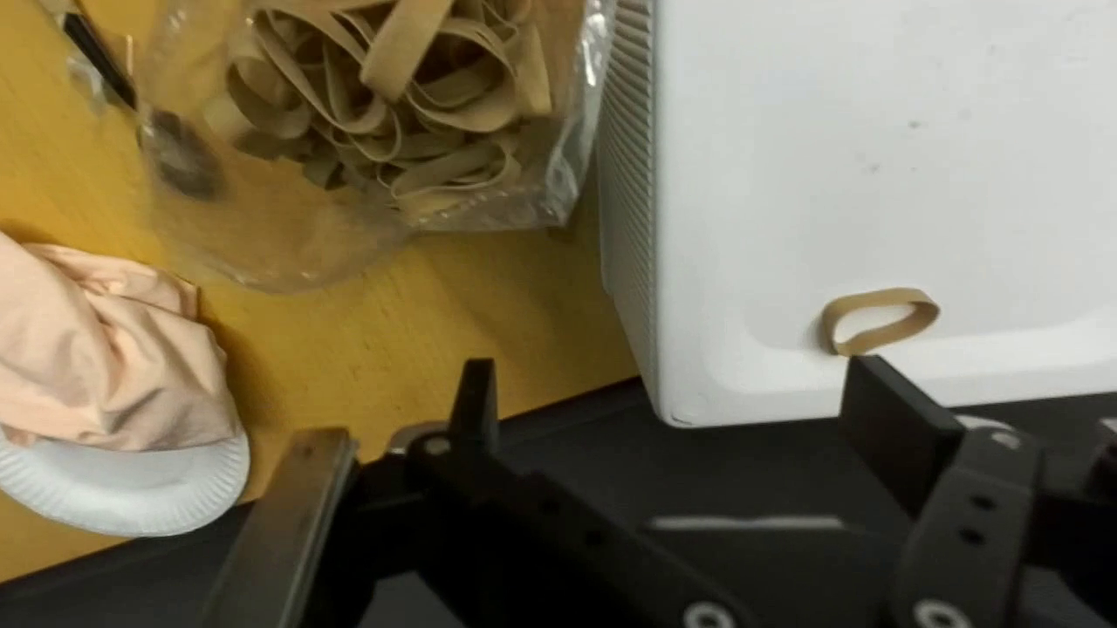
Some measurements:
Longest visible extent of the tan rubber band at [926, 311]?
5.6 centimetres end to end.

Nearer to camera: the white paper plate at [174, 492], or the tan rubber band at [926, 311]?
The tan rubber band, I think.

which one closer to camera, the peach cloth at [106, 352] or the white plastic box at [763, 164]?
The white plastic box is nearer the lens.

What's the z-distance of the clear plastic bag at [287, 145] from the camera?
About 27.0 centimetres from the camera.

